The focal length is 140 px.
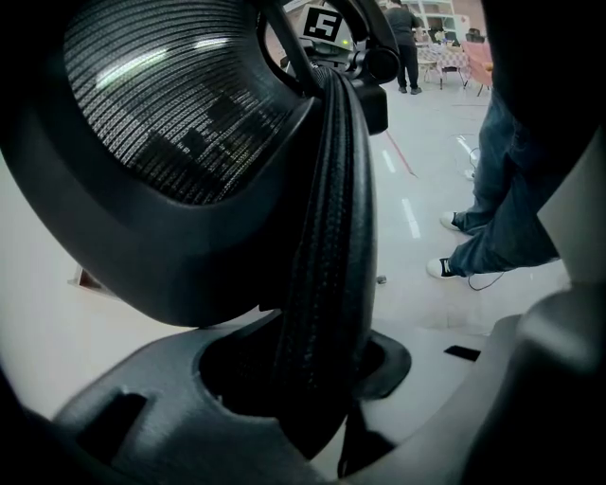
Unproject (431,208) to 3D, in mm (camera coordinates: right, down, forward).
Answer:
(961, -236, 853)

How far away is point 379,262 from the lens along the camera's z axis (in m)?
0.915

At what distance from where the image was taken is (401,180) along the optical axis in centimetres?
104.5

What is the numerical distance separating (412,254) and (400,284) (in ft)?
0.736

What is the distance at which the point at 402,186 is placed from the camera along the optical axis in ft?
3.349

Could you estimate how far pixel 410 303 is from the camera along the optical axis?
0.728m

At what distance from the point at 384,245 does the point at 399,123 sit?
1607 mm

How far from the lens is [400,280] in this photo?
81.0 centimetres

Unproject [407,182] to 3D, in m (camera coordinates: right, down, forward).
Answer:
(0.884, -0.492, 1.010)

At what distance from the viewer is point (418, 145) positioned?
105.0 cm

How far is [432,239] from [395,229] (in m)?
0.272

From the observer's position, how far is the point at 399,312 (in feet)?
2.427

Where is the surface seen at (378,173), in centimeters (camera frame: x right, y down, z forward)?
(69.6, -61.8, 117.3)

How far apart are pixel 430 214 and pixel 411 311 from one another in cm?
69.8

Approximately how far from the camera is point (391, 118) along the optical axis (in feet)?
4.401

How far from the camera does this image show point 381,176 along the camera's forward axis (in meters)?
1.151

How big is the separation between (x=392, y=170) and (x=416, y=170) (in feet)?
0.701
